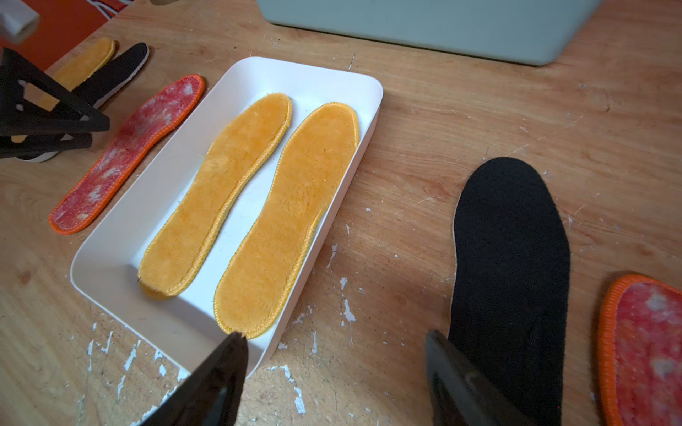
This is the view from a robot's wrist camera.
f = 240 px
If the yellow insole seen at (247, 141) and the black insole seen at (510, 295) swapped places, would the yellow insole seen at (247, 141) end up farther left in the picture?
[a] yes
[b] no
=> [b]
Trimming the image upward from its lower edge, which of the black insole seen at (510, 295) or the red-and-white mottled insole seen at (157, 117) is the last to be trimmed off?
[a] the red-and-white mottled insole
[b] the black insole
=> [a]
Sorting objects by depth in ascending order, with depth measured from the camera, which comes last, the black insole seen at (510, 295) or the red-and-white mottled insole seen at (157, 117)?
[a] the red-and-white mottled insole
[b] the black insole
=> [a]
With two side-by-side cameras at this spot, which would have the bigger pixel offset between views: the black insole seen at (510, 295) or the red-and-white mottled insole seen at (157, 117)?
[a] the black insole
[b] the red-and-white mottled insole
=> [a]
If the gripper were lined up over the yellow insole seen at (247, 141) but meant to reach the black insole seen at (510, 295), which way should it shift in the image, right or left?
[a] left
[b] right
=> [b]
